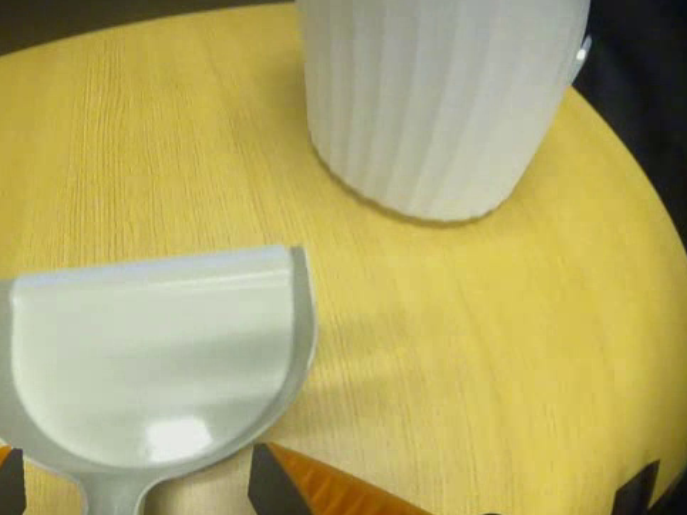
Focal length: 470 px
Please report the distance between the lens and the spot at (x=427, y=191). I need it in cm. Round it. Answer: 31 cm
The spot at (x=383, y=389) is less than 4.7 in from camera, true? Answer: nope
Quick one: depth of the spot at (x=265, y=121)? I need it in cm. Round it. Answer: 39 cm
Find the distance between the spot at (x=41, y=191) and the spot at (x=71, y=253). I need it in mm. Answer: 83 mm
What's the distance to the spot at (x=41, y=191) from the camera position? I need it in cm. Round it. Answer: 31 cm
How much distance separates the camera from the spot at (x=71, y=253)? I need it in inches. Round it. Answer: 11 in
